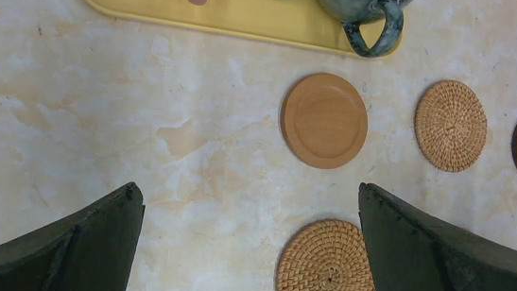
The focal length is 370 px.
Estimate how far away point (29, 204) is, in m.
0.271
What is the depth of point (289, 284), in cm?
33.1
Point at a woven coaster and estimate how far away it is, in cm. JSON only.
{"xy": [324, 284], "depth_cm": 34.2}
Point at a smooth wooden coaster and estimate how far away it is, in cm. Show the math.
Pixel: (324, 117)
Opposite edges: (324, 74), (324, 168)
Size in pixels = 168 - 74 = 94 px
Actual size ~ 8.9 cm
Depth = focal length * actual size / size in pixels = 370 * 8.9 / 94 = 35.0 cm
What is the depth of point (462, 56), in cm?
41.0
